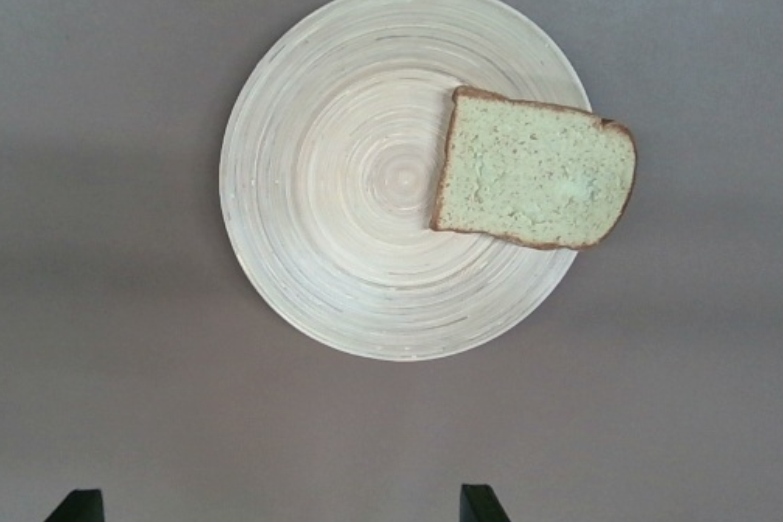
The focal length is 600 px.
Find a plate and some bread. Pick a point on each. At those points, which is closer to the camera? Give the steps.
Plate: at (364, 185), depth: about 50.6 cm
Bread: at (533, 170), depth: about 46.0 cm
Compare the depths: 46.0 < 50.6
Closer: bread
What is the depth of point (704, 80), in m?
0.480
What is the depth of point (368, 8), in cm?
43.6
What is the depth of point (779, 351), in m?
0.559
